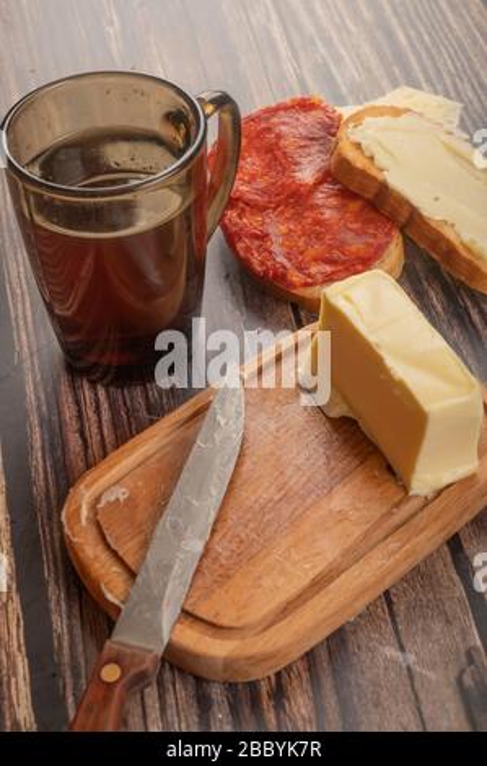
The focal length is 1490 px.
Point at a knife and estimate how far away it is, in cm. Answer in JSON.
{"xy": [165, 569], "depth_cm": 60.2}
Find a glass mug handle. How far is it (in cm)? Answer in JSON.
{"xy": [222, 152], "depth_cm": 68.7}
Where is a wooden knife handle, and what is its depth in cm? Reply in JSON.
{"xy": [113, 686], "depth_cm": 56.3}
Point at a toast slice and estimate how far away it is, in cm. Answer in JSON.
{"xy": [315, 290], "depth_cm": 72.2}
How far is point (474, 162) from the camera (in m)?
0.763
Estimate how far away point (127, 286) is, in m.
0.650
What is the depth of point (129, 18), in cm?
90.2
